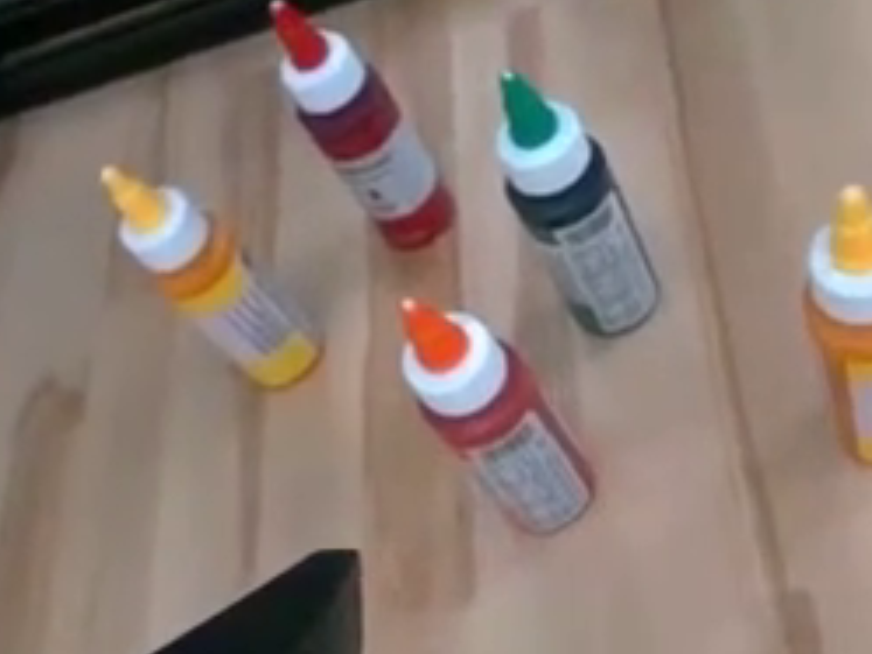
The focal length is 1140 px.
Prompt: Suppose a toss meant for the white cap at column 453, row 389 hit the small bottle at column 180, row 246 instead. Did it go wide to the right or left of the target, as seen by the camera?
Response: Left.

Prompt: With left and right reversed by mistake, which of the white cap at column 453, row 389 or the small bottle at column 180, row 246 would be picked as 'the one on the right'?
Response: The small bottle.

